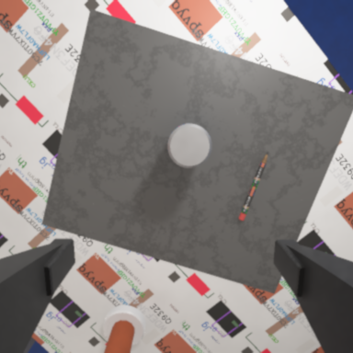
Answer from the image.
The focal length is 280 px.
Query: I need to know which of the can at <189, 145> and the pen at <253, 187> is farther from the camera. Answer in JSON.
Result: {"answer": "pen"}
Query: depth of the spot at pixel <283, 321>
(in inches) Answer in JSON.
Result: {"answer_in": 23.6}
Query: How much distance separates the camera from the spot at pixel <69, 200> (inches)? Answer in JSON.
Result: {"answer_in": 21.8}
Query: How far off is the spot at pixel <220, 249> from whoever took this picture (inches)? Answer in JSON.
Result: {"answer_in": 22.4}
Query: Estimate the distance from the camera to the spot at pixel <151, 245>. (in inches) Answer in JSON.
Result: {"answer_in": 22.4}
Query: Find the depth of the spot at pixel <128, 241>. (in inches) Answer in JSON.
Result: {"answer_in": 22.3}
